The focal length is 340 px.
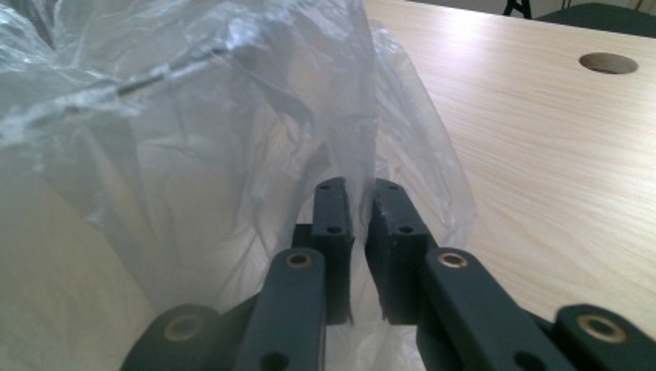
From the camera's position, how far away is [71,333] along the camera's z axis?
17.5 cm

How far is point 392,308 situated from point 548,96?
0.320 meters

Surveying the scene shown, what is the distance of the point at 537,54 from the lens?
0.369 meters

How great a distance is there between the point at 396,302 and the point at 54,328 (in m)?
0.193

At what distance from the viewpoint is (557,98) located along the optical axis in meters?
0.308

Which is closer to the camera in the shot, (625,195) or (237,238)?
(237,238)

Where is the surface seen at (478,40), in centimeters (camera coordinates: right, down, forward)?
(18.5, -17.6, 40.9)

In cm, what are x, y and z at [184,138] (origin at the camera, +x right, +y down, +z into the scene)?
(-8.9, -2.9, 21.0)

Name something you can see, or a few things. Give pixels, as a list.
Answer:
- bag (194,115)

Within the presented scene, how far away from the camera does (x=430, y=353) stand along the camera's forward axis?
6.9cm

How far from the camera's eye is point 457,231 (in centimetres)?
21.7

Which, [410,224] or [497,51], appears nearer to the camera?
[410,224]

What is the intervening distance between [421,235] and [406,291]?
14mm

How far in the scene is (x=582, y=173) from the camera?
0.240 meters

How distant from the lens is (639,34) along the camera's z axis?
0.848 m

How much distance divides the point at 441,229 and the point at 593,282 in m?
0.084

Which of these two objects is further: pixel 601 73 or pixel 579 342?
pixel 601 73

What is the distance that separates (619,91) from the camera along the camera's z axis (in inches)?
11.98
